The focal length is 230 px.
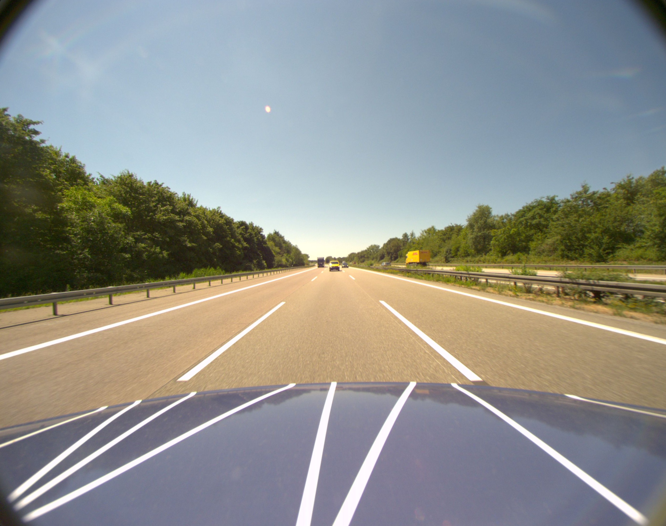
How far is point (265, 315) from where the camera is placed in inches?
300

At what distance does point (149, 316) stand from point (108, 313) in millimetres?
2297

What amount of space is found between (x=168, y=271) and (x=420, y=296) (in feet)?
83.3

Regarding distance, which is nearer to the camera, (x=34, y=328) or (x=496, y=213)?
(x=34, y=328)

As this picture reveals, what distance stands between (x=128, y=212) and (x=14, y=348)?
2207 cm

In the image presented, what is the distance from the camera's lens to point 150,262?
24426mm

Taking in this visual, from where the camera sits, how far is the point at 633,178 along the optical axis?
1095 inches

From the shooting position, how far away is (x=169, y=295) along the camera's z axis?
13.8 m

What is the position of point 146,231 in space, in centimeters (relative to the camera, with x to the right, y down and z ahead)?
(-1929, -355, 2407)

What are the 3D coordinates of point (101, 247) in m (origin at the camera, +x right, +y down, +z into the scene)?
(-16.96, -1.30, 17.02)

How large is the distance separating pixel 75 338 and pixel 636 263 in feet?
135

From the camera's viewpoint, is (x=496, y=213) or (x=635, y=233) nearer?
(x=635, y=233)

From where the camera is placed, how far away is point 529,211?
40.8 m

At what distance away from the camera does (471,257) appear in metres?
52.6

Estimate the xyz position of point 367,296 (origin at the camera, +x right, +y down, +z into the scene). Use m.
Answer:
(1.59, 1.44, 11.08)

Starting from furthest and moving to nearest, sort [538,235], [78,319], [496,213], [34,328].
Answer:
[496,213] > [538,235] > [78,319] > [34,328]

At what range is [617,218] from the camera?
2642cm

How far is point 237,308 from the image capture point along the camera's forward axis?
29.4 feet

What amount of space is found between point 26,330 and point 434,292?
575 inches

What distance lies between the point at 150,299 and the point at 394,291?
12738mm

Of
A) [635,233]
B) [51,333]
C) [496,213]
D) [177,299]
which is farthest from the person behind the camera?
[496,213]

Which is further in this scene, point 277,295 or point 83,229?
point 83,229

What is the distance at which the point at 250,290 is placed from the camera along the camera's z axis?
49.8 ft
